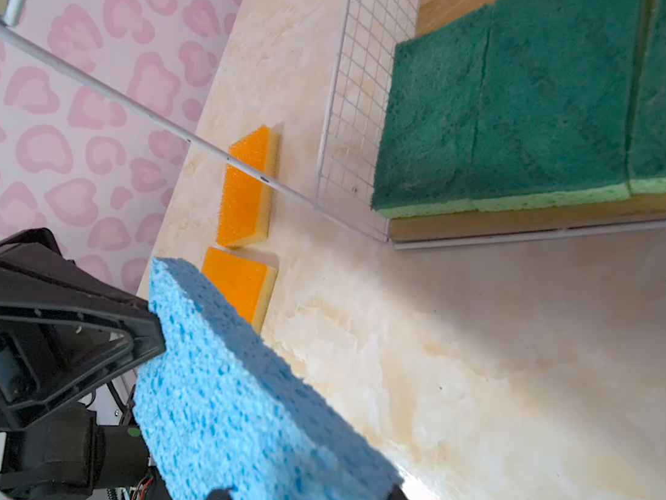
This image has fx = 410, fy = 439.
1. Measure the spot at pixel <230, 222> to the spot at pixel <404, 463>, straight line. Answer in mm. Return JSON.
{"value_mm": 292}
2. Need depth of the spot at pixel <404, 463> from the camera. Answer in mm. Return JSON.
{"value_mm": 252}
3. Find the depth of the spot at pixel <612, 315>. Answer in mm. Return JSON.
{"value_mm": 204}
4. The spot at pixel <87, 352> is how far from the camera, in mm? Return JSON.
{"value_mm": 179}
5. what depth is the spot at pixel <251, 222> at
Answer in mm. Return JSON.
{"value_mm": 417}
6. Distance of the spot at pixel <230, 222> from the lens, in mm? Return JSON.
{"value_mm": 445}
